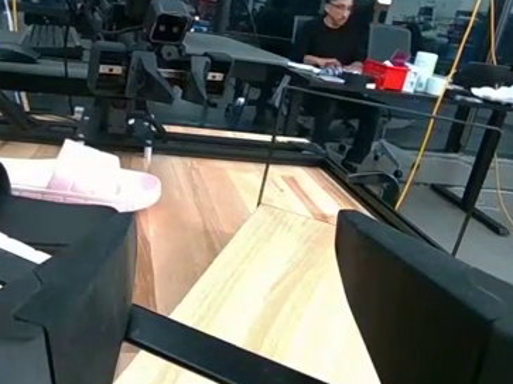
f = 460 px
[request] Scanning sideways across the image, starting from which edge, left or right, would the pink slide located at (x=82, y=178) turn up sooner?
[reply] Left.
[request] From the camera's view, which side of the pink slide, right or left, is nearer to the gripper?
[reply] Right.
